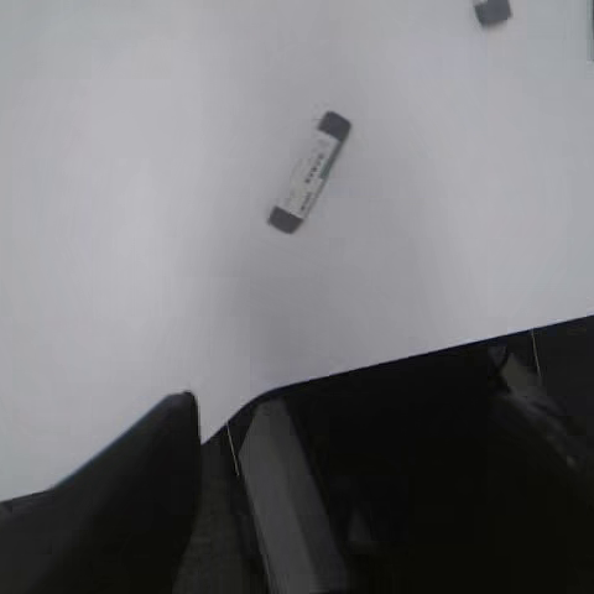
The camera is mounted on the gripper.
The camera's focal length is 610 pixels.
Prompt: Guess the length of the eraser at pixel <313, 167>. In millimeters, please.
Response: Roughly 66 mm at its longest.

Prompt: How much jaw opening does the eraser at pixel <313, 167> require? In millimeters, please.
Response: Looks like 16 mm.

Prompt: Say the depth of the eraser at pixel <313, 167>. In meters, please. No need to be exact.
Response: Estimated at 0.31 m.

